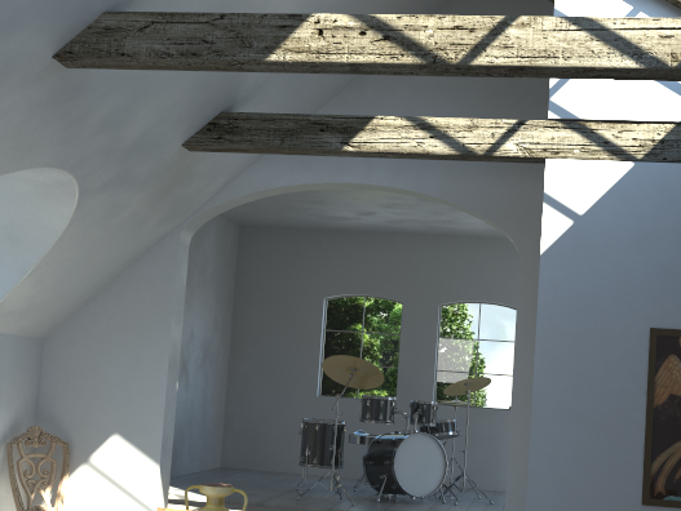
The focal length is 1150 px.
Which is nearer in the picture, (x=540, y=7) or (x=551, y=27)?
(x=551, y=27)

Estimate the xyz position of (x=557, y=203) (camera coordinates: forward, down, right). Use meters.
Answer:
(7.00, -0.32, 1.33)

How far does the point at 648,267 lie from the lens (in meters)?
6.86

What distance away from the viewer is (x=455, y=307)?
13.6m

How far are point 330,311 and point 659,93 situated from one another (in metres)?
7.36

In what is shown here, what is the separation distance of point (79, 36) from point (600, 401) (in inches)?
143

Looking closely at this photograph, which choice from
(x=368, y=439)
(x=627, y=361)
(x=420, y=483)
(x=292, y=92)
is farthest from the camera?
(x=368, y=439)

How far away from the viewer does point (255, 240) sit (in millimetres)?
14015

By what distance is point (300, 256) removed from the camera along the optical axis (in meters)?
13.9

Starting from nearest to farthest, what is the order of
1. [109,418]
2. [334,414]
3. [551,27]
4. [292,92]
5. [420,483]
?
[551,27]
[292,92]
[109,418]
[420,483]
[334,414]

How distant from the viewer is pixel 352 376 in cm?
1105

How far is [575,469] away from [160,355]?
338 cm

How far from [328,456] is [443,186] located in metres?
3.82

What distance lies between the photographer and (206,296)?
1287 cm

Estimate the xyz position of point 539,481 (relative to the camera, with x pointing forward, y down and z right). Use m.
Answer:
(6.82, 1.36, 1.19)

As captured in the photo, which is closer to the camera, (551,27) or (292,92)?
(551,27)

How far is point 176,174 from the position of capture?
7.88 metres

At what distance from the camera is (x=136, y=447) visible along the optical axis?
862 cm

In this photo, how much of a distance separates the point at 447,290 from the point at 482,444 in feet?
6.03

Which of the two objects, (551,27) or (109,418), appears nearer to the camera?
(551,27)

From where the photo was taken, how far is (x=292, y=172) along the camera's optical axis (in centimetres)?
866

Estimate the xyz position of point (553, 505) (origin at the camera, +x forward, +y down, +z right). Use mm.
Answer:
(6789, 1492, 1272)

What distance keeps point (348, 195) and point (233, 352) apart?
11.5 feet
